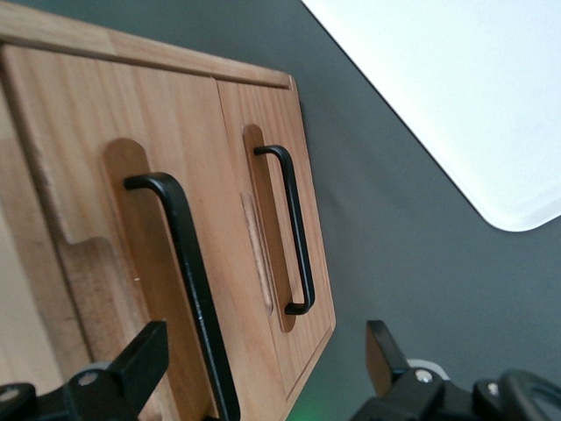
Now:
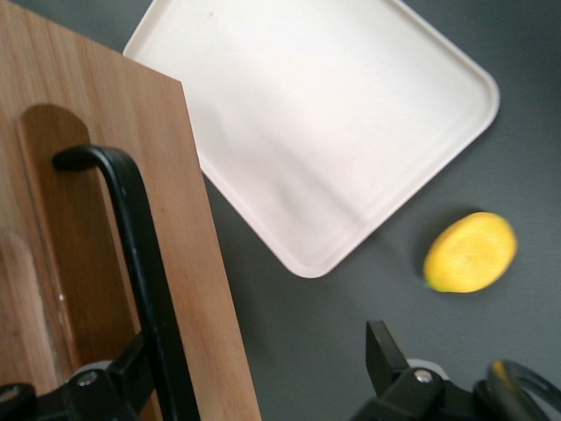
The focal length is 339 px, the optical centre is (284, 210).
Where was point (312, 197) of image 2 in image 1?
[530, 142]
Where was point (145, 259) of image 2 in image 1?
moved
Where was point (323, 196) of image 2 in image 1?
[546, 142]
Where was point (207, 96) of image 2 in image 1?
[406, 13]
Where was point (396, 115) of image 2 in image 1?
out of view
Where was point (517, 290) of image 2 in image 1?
out of view
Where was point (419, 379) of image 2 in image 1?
on the gripper
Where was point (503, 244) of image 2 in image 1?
out of view
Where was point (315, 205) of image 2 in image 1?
[531, 151]
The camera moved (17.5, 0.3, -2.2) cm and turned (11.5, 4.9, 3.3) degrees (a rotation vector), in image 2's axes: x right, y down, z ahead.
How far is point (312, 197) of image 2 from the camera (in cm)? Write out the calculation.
In image 1: (530, 142)
Lens distortion: small
Without the rotation = (530, 142) rotated by (-11.5, -4.9, -3.3) degrees = (481, 201)
Shift in x = 481 - 312 = 169 px
Pixels from centre = 481 - 284 = 197 px
Depth = (focal length * move right - pixels from centre * move ahead) / shift = (339 * 17.5 - 197 * (-2.2)) / 169 = (5932.5 - (-433.4)) / 169 = 6365.9 / 169 = 37.7 cm
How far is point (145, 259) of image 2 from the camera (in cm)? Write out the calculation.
In image 1: it moved, so can't triangulate
Depth by eye: about 12.1 cm
